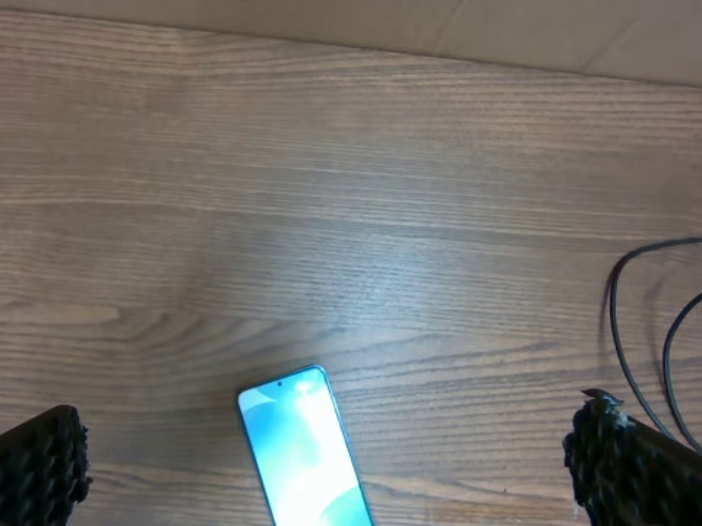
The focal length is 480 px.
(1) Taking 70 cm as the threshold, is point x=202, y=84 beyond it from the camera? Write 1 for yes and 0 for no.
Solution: 0
